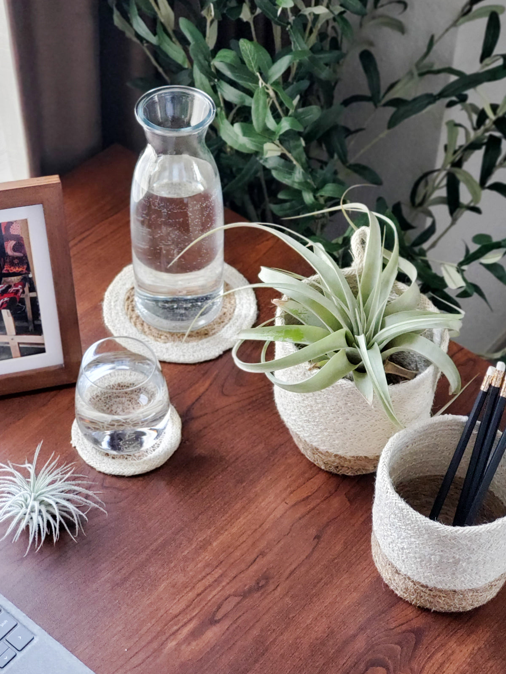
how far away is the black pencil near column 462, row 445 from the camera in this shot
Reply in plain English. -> The range from the camera to the black pencil near column 462, row 445 is 91.0 centimetres.
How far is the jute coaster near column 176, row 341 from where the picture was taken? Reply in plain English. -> Seen from the camera, the jute coaster near column 176, row 341 lies at a depth of 113.3 centimetres.
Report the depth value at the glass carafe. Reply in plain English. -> The distance between the lens and the glass carafe is 107.0 centimetres.
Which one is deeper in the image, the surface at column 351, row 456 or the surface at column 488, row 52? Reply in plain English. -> Comparing the surface at column 351, row 456 and the surface at column 488, row 52, the more distant object is the surface at column 488, row 52.
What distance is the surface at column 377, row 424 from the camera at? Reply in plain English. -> The depth of the surface at column 377, row 424 is 95.4 centimetres.
